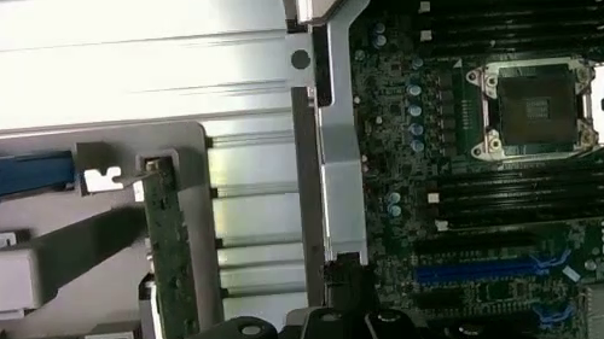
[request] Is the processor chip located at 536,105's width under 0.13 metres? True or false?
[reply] true
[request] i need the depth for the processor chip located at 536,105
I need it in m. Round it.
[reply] around 0.35 metres
